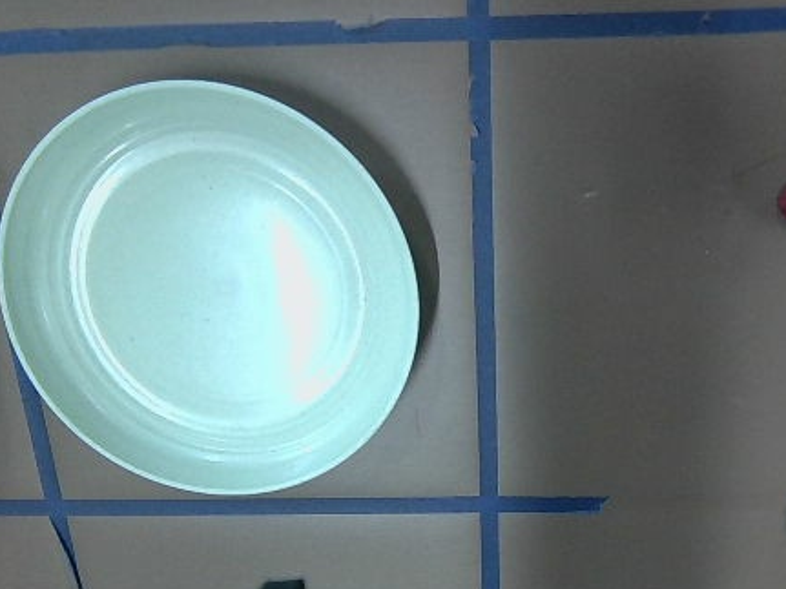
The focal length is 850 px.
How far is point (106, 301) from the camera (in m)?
0.418
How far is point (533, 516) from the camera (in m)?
0.464
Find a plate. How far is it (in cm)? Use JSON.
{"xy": [208, 285], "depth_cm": 41.6}
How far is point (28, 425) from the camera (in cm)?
45.3
